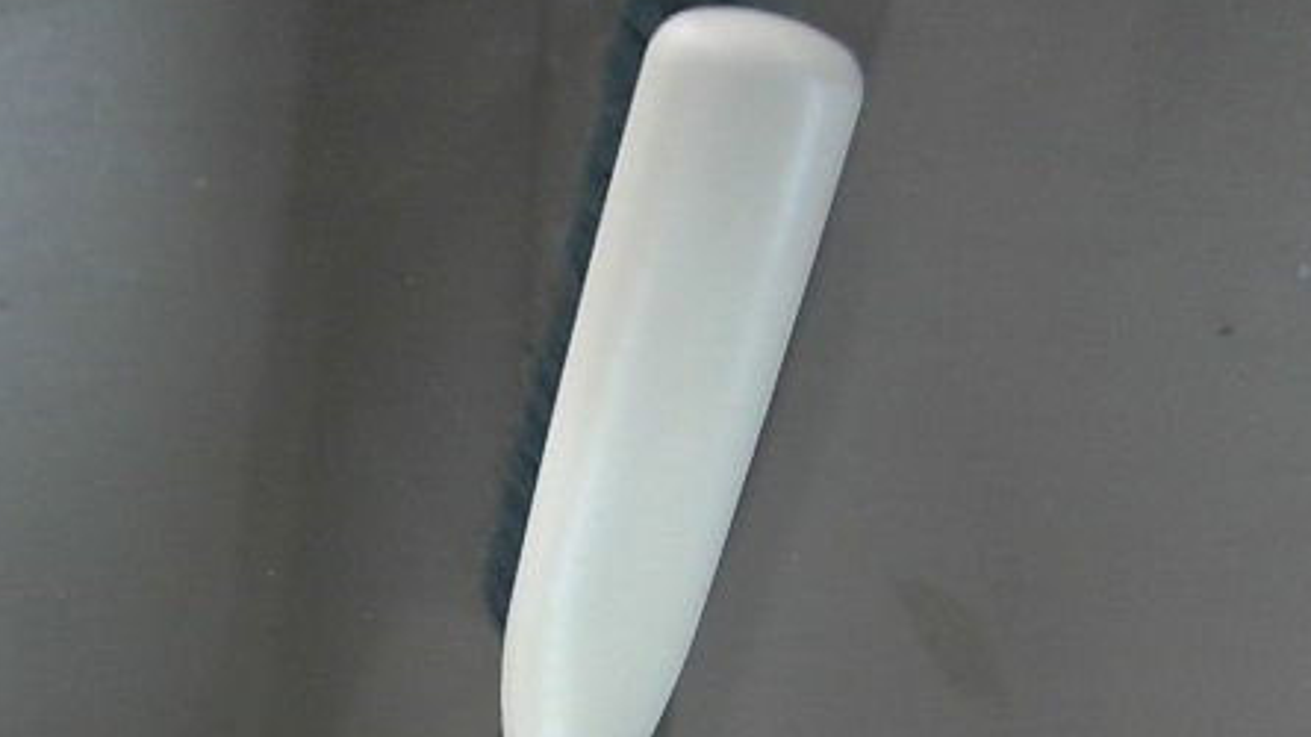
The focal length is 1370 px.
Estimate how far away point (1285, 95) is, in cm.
28.4
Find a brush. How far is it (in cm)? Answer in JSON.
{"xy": [746, 98], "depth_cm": 22.4}
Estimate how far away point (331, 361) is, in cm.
29.7
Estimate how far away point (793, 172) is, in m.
0.23
